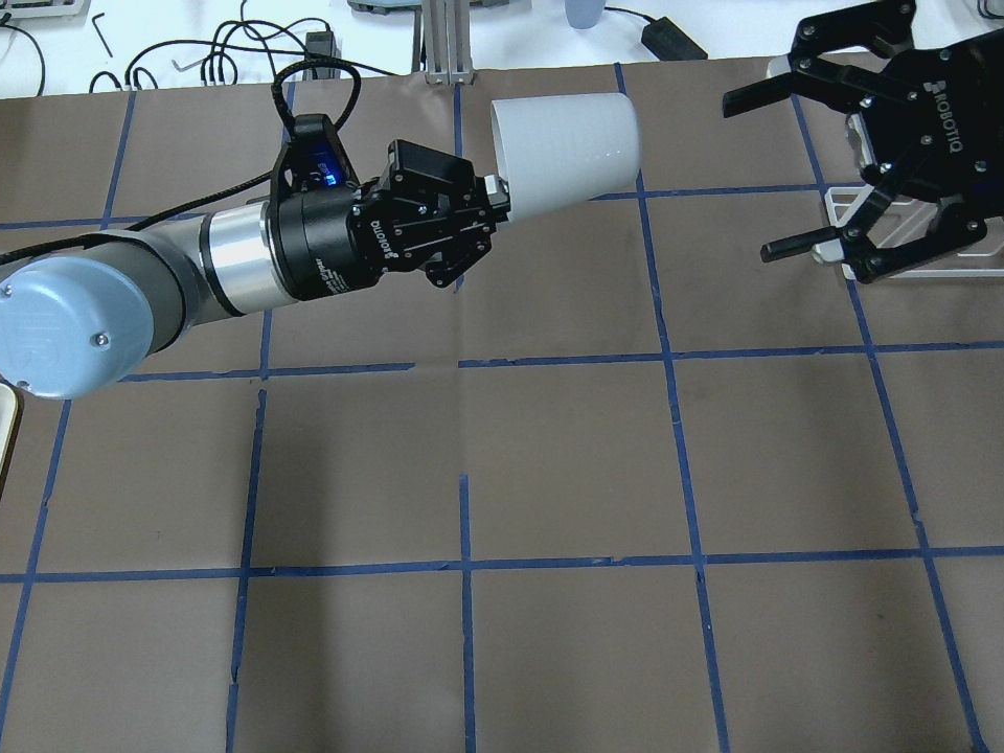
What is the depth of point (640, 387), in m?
0.862
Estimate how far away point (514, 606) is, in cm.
76.5
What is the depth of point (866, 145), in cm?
39.8
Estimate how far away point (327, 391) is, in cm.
87.5
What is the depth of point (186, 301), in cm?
48.5
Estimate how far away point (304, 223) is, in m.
0.484
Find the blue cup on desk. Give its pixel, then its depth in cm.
(582, 14), 117.9 cm
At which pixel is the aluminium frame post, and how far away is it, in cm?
(448, 41), 99.7 cm
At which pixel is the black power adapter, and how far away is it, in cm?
(665, 39), 115.5 cm
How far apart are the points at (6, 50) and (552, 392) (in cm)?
114.1
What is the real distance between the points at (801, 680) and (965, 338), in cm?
45.7
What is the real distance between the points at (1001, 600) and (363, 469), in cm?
67.7
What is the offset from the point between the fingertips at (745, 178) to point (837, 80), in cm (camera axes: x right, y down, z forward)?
4.0, -4.7, -2.5
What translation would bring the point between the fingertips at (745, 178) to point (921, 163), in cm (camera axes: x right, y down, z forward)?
7.4, 0.4, -4.4
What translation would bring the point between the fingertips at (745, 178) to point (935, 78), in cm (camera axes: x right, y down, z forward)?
8.5, -4.2, -3.8
